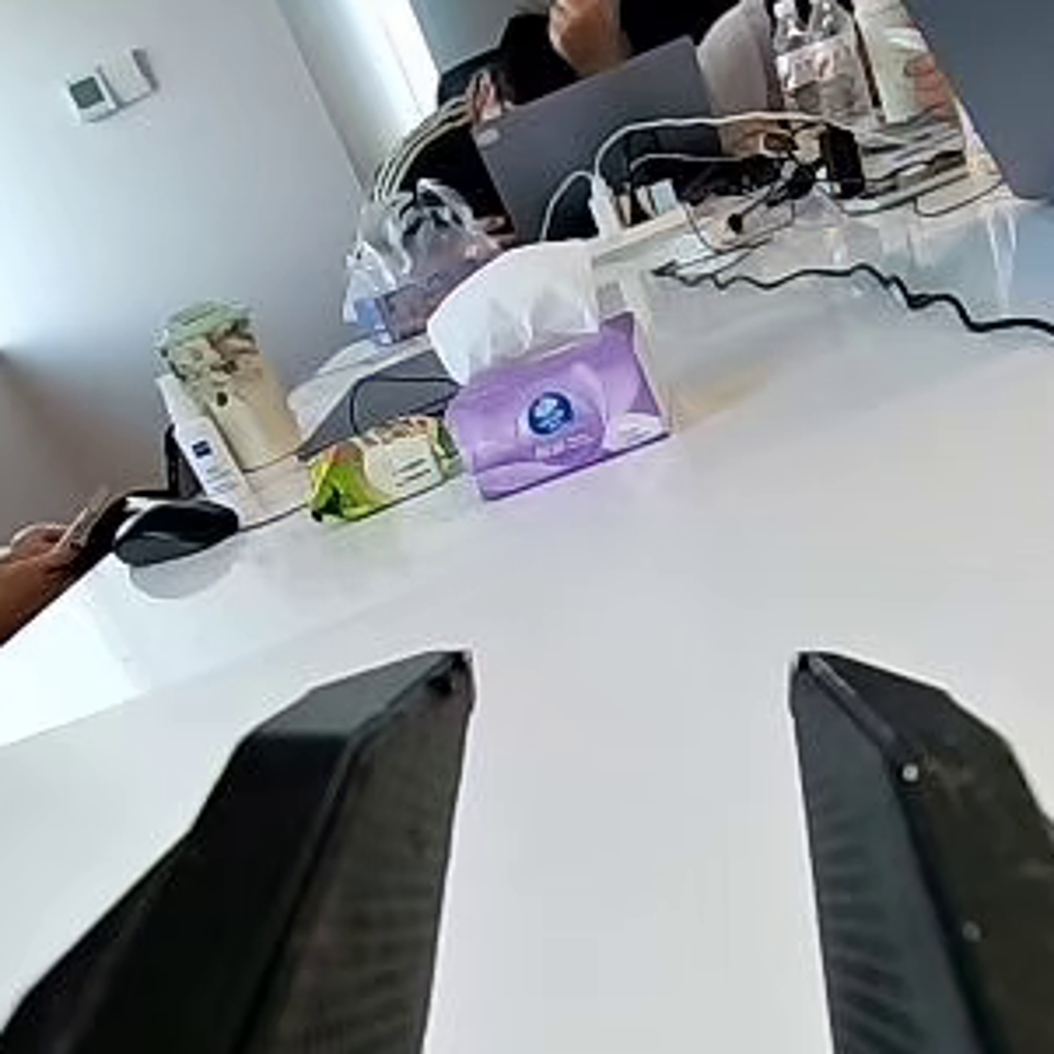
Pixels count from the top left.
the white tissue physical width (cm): 5.8
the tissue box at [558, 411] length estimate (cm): 11.2
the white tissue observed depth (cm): 61.6
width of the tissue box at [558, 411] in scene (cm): 6.8
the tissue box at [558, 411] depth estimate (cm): 59.9
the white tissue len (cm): 10.5
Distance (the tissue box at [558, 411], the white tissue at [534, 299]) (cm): 7.2
